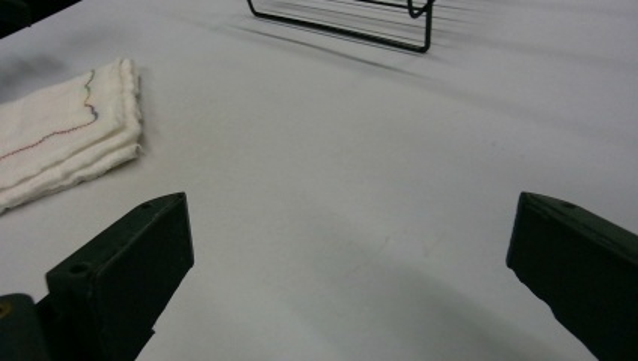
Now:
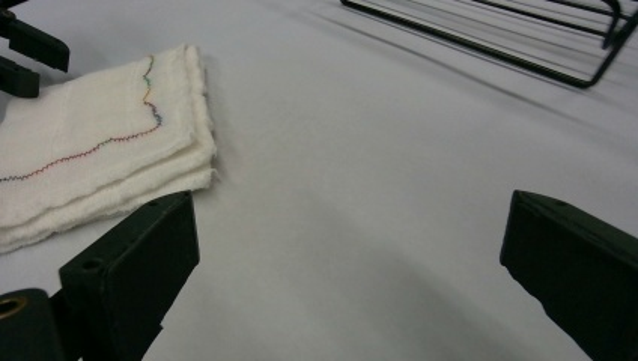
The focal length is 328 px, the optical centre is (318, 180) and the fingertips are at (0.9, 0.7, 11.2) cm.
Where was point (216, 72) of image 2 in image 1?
[149, 78]
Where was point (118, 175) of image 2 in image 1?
[59, 157]
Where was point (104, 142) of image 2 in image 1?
[49, 135]
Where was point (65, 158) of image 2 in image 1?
[16, 151]
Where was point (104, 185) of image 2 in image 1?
[48, 166]
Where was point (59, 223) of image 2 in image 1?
[9, 199]
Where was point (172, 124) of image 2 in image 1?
[105, 116]
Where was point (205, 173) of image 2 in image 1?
[130, 147]
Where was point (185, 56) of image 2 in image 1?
[121, 67]
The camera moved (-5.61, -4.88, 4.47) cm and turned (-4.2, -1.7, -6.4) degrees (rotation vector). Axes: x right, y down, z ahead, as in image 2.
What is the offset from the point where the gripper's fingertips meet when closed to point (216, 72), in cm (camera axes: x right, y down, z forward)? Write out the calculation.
Same point in image 1: (149, 78)
Lens distortion: small
Corrected for the turn = (149, 78) rotated by (4.2, 1.7, 6.4) degrees = (170, 35)
Disparity in x = 170 - 216 = -46 px
Pixels from centre = 170 - 318 = -148 px
Depth = (focal length · move right - pixels from centre · move ahead) / disparity = (328 · (-5.61) - (-148) · 4.47) / (-46) = (-1840.08 - (-661.56)) / (-46) = -1178.52 / (-46) = 25.6 cm
Right of the camera = (x - centre x) · depth / focal length = (216 - 318) · 25.6 / 328 = -8.0 cm
Down from the camera = (y - centre y) · depth / focal length = (72 - 180) · 25.6 / 328 = -8.4 cm
From the fingertips = (right, down, depth) - fingertips = (-8.0, -8.4, 25.6) - (0.9, 0.7, 11.2) = (-8.9, -9.1, 14.4) cm
If I closed now, would that point be between the fingertips? no
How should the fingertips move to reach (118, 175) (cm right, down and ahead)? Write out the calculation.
Same point in image 1: (59, 157)
Lens distortion: small
Corrected for the turn = (59, 157) rotated by (4.2, 1.7, 6.4) degrees = (77, 106)
Disparity in y = 106 - 175 = -69 px
Pixels from centre = 106 - 180 = -74 px
Depth = (focal length · move down - pixels from centre · move ahead) / disparity = (328 · (-4.88) - (-74) · 4.47) / (-69) = (-1600.64 - (-330.78)) / (-69) = -1269.86 / (-69) = 18.4 cm
Right of the camera = (x - centre x) · depth / focal length = (118 - 318) · 18.4 / 328 = -11.2 cm
Down from the camera = (y - centre y) · depth / focal length = (175 - 180) · 18.4 / 328 = -0.3 cm
From the fingertips = (right, down, depth) - fingertips = (-11.2, -0.3, 18.4) - (0.9, 0.7, 11.2) = (-12.1, -1.0, 7.2) cm
If I closed now, would that point be between the fingertips? no
